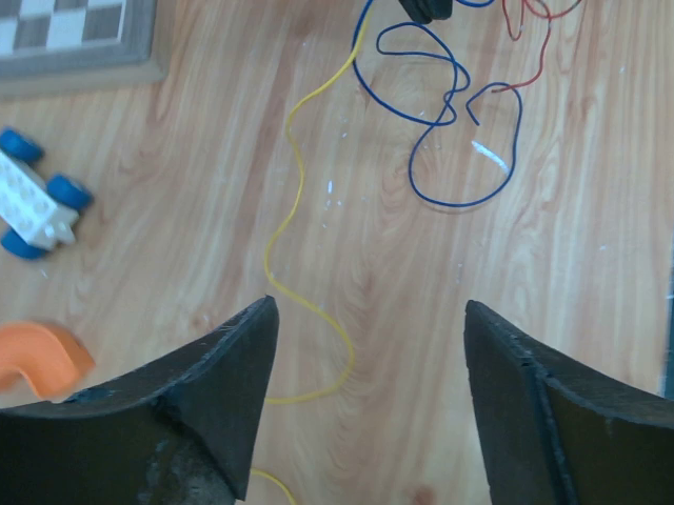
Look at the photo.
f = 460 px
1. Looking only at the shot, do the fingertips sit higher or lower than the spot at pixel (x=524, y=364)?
higher
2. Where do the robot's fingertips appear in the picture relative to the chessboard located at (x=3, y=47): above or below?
below
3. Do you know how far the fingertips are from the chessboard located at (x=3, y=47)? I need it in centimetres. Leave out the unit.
39.2
